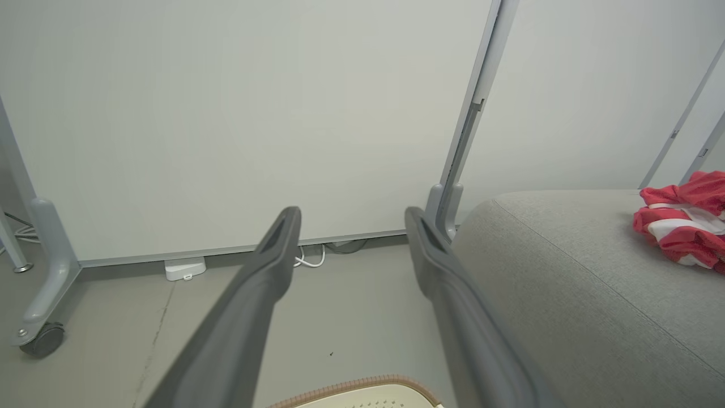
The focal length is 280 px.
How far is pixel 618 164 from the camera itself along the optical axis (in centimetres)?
113.2

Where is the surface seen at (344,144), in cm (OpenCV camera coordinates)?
(-4.4, -12.8, 69.0)

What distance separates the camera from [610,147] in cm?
105.6

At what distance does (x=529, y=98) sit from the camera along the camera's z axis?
812 millimetres

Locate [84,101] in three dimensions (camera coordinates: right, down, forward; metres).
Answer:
(-0.505, -0.171, 0.478)

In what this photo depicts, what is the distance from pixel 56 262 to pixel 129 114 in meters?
0.375

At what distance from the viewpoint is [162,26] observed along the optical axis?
0.467 m

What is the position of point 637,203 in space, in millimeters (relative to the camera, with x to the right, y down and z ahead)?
(600, 18, 579)

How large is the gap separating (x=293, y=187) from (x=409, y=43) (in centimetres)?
43.6

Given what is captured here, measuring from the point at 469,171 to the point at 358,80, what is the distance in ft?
1.540

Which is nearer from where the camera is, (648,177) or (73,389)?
(73,389)

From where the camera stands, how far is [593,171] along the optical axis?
1.101 metres

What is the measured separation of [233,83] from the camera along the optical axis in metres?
0.547

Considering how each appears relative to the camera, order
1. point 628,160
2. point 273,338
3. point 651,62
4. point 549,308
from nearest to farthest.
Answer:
point 549,308 → point 273,338 → point 651,62 → point 628,160

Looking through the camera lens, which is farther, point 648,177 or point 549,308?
point 648,177

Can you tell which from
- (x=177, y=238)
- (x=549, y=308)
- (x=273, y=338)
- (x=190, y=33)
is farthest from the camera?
(x=177, y=238)

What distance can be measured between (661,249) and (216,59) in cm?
83.1

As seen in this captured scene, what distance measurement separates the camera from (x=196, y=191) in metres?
0.624

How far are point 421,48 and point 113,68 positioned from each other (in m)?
0.615

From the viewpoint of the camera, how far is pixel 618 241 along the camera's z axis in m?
0.430

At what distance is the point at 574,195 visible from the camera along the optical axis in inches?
23.71

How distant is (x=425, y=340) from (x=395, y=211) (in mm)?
363

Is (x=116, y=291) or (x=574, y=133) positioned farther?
(x=574, y=133)
